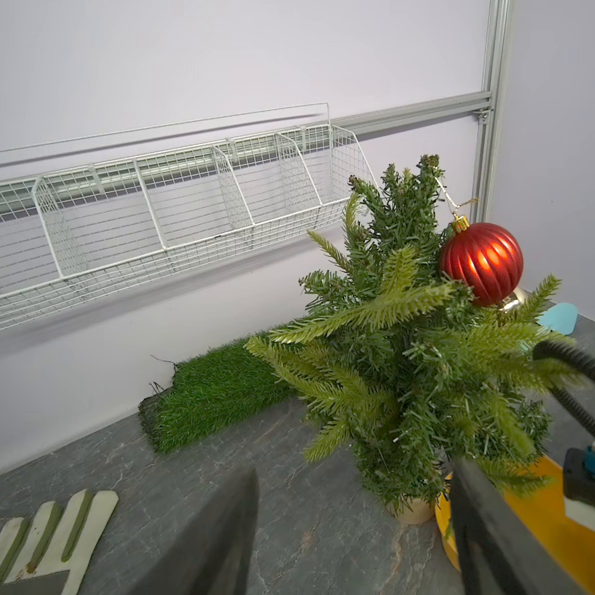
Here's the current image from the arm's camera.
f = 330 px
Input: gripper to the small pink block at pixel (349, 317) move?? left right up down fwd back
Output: Not in view
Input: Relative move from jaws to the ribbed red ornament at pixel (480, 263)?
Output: Right 9.0 centimeters, up 0.4 centimeters, forward 14.6 centimeters
